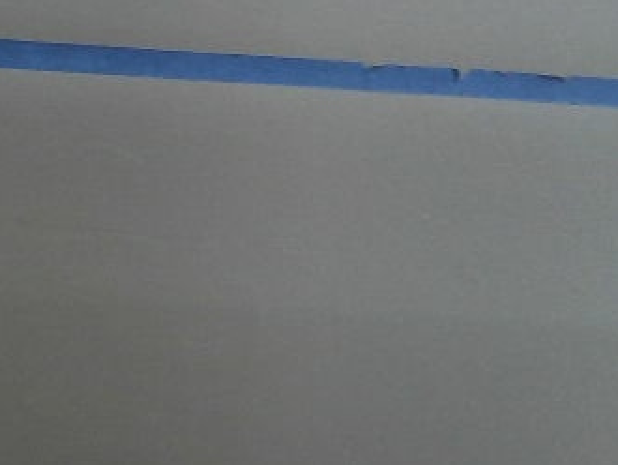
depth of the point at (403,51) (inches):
12.1
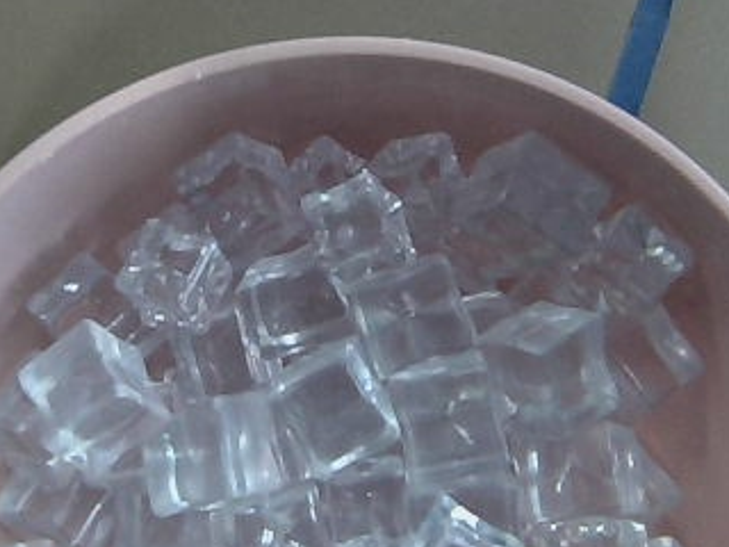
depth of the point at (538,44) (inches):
11.9
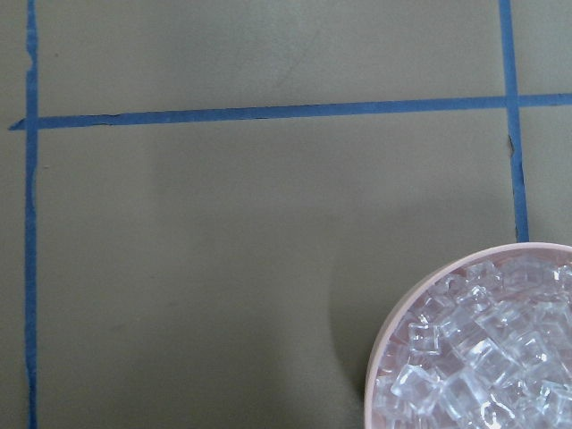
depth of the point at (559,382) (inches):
10.5
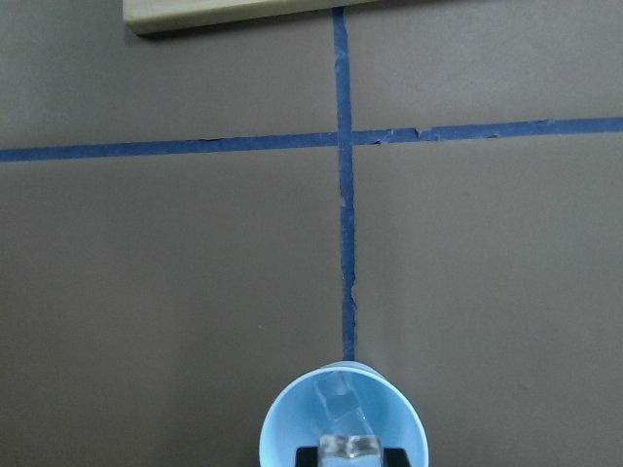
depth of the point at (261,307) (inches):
11.9
